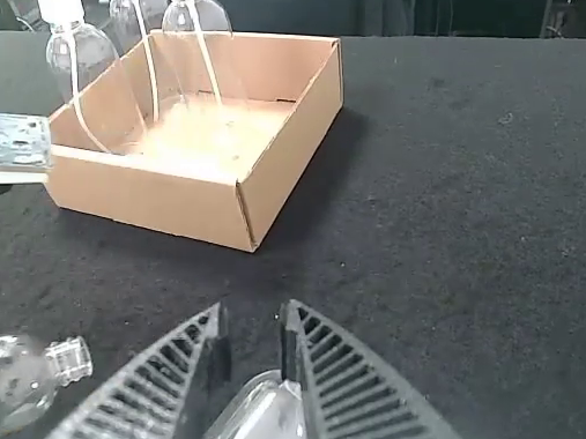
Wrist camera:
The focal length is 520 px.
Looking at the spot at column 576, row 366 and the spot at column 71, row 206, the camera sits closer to the spot at column 576, row 366.
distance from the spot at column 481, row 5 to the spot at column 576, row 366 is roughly 1027 mm
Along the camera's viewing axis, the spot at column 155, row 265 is 279 mm out.
